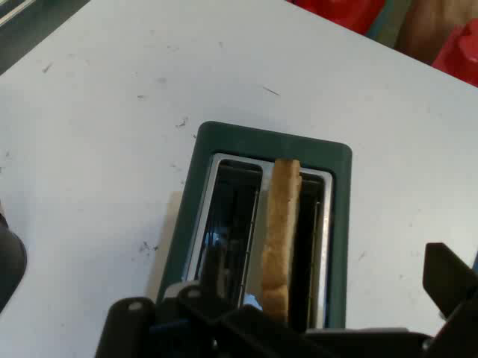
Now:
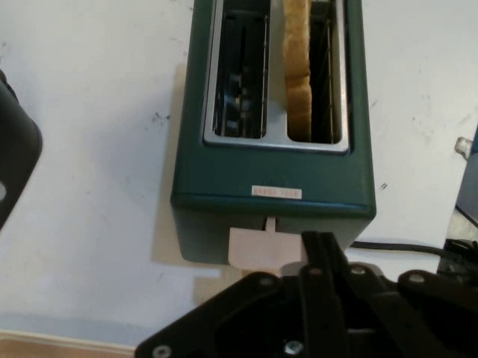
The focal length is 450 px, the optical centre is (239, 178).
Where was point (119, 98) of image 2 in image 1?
[111, 222]
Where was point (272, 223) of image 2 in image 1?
out of view
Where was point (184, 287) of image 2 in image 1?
out of view
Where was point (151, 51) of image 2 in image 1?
[149, 176]
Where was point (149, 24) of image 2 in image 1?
[152, 147]
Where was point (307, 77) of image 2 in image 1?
[283, 285]
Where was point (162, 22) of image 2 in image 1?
[165, 147]
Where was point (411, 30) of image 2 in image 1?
[406, 181]
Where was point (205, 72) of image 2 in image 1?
[188, 252]
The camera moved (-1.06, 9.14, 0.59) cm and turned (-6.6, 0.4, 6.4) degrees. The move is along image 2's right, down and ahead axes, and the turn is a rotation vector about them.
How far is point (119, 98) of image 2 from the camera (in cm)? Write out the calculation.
Same point in image 1: (111, 222)
Lens distortion: small
Without the rotation = (111, 222) rotated by (6.6, -0.4, -6.4) degrees = (111, 184)
Parallax in y = 184 − 98 = 86 px
Pixels from centre = 184 − 178 = 6 px
Depth = (focal length × move down − pixels from centre × move ahead) ÷ parallax = (450 × 9.14 − 6 × 0.59) ÷ 86 = (4113 − 3.54) ÷ 86 = 4109.46 ÷ 86 = 47.8 cm
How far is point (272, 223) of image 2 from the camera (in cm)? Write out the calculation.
Same point in image 1: out of view, so can't triangulate
Depth ≈ 27.8 cm
